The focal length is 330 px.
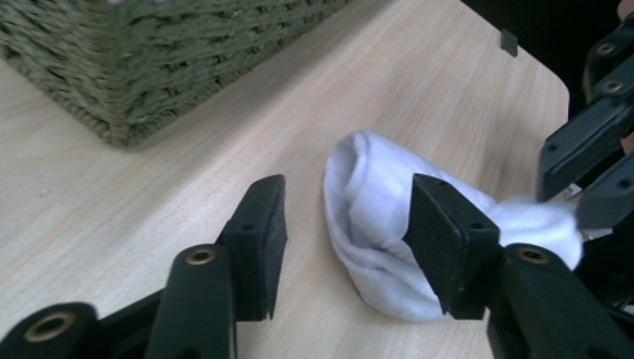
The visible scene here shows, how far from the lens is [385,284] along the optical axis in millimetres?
135

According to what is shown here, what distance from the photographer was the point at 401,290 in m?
0.13

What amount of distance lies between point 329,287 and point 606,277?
0.39m

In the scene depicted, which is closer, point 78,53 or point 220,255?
point 220,255

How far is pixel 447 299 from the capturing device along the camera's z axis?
0.08m

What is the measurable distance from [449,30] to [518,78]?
8.4cm

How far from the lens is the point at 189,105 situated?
15.4cm

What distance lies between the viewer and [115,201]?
0.13m

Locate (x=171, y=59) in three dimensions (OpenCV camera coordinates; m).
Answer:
(-0.056, -0.046, 0.123)

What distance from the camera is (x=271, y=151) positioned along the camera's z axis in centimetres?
16.6

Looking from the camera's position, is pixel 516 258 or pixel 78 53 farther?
pixel 78 53

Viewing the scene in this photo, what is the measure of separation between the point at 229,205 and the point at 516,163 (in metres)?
0.22

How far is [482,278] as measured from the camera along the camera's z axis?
2.82 inches

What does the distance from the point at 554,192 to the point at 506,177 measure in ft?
0.38

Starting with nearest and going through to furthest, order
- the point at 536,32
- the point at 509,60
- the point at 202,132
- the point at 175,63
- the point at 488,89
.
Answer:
the point at 175,63 < the point at 202,132 < the point at 488,89 < the point at 509,60 < the point at 536,32

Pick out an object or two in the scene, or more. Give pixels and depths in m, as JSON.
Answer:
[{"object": "rough woven basket", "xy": [150, 51], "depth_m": 0.112}]

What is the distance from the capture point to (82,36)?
94mm

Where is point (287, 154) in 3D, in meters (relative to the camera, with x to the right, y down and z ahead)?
(-0.015, -0.013, 0.169)
